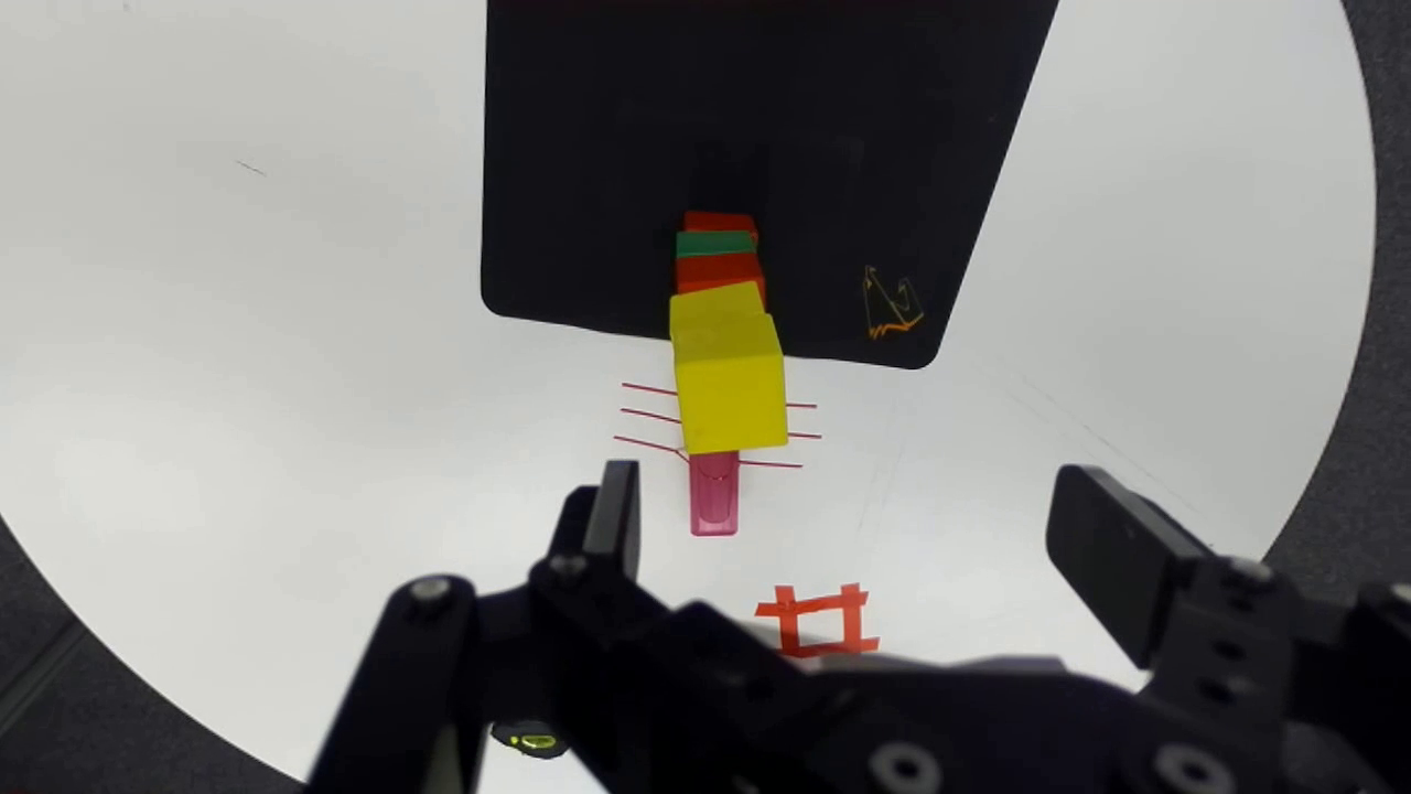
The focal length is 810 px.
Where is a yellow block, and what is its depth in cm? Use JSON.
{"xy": [732, 400], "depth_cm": 36.1}
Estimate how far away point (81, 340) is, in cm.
61.7
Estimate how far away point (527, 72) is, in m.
0.53
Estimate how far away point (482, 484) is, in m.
0.69
